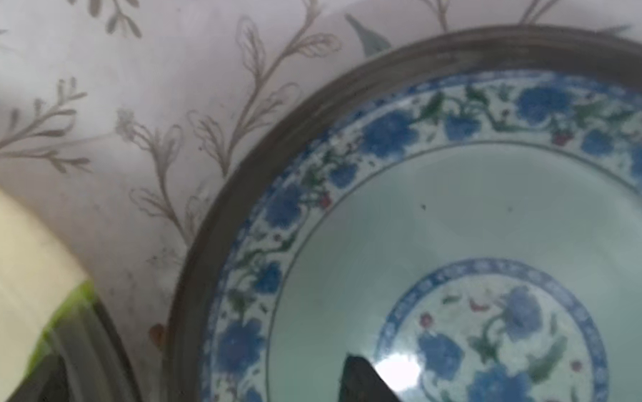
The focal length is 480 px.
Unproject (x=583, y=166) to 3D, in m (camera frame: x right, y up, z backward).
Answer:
(0.059, 0.009, -0.131)

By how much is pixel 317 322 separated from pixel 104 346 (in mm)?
54

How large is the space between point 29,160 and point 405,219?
98 millimetres

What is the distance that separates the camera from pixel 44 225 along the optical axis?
115 mm

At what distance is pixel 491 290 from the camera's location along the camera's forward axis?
13.4cm

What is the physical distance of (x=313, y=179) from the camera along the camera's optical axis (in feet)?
0.390

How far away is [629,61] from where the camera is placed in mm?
123

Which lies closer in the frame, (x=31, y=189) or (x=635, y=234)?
(x=31, y=189)

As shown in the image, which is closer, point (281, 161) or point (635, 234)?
point (281, 161)

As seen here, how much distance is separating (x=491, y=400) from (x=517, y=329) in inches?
0.68

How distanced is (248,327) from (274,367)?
12 millimetres

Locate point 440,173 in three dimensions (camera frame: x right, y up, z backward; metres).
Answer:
(0.027, 0.007, -0.126)

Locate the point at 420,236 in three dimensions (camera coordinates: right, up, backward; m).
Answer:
(0.022, -0.007, -0.129)

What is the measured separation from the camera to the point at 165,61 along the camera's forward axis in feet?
0.382

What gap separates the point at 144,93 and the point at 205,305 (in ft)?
0.169

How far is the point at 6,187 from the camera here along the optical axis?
11.4 cm

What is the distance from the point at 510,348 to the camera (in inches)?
5.38

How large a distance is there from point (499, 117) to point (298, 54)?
0.049 m

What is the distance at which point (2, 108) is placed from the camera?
11.1 cm

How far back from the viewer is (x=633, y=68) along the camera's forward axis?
0.124 metres
